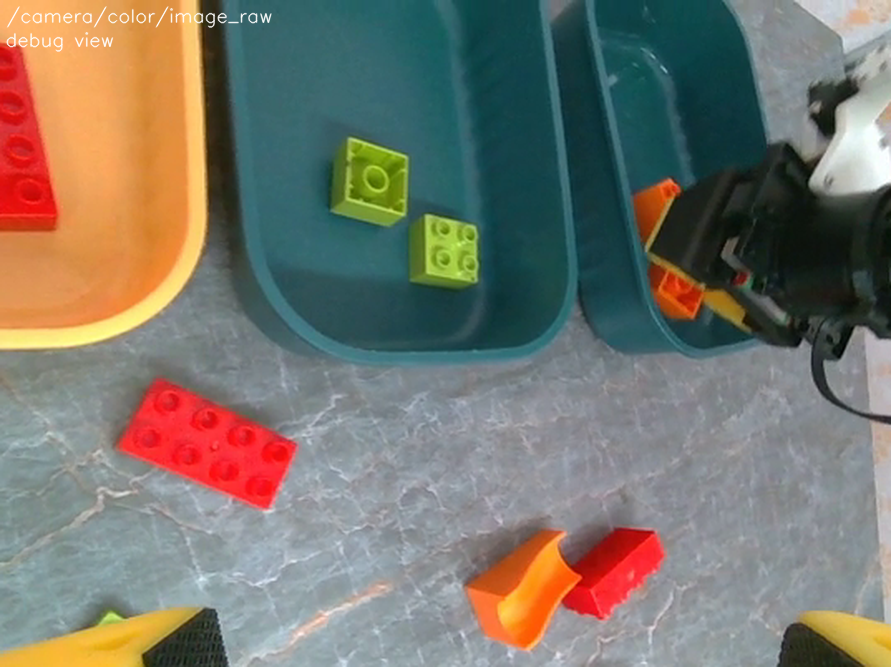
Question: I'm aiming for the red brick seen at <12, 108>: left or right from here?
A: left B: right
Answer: A

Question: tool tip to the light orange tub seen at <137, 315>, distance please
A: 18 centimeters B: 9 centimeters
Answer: A

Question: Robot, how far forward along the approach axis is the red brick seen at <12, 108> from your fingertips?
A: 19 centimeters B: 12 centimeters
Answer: A

